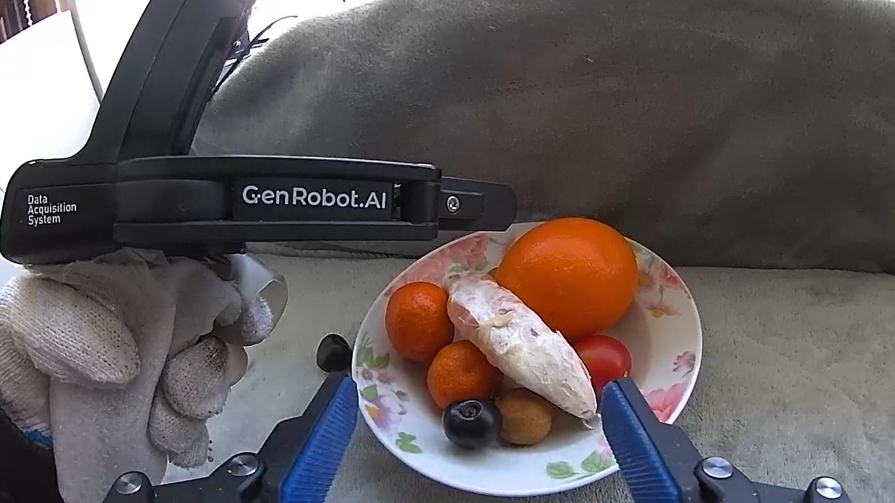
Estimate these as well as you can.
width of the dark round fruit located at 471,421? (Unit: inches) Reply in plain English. The width of the dark round fruit located at 471,421 is 1.0 inches.
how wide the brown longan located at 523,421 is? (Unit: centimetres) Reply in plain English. The brown longan located at 523,421 is approximately 2.2 centimetres in width.
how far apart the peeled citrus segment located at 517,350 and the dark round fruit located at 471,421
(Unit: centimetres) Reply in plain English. The vector from the peeled citrus segment located at 517,350 to the dark round fruit located at 471,421 has a length of 3.5 centimetres.
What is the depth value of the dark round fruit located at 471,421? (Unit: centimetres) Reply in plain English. The camera sees the dark round fruit located at 471,421 at a depth of 16.6 centimetres.
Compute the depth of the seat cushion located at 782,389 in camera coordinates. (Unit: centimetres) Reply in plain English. The depth of the seat cushion located at 782,389 is 17.0 centimetres.
